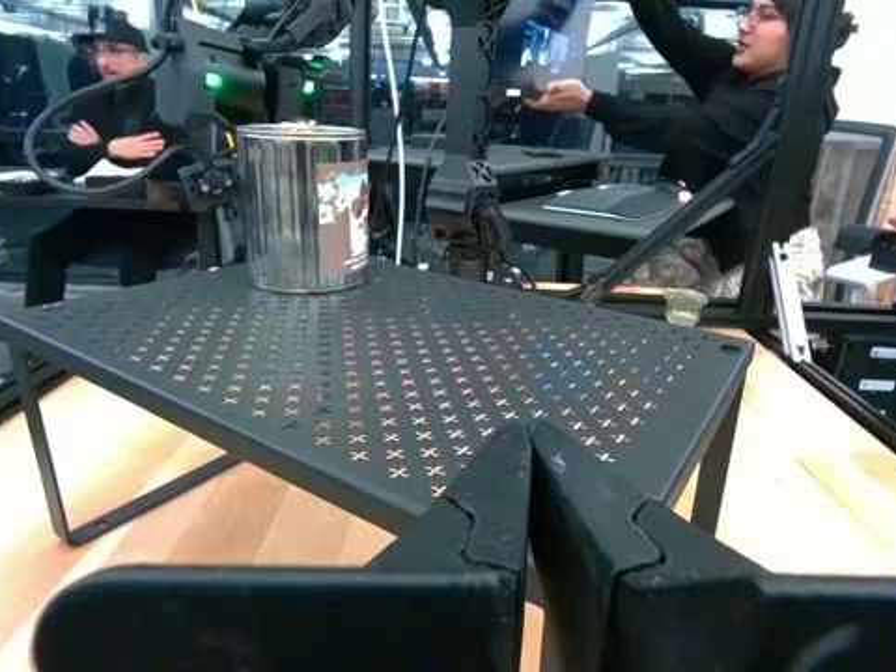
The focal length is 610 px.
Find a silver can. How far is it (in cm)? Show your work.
Location: (301, 159)
Edges: (243, 208), (368, 208)
Size in the image = 368 - 243 = 125 px
Physical size ~ 7.1 cm
Depth = focal length * physical size / size in the image = 610 * 7.1 / 125 = 34.6 cm
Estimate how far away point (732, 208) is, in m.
0.83
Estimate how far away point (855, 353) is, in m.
0.79
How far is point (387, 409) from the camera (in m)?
0.21
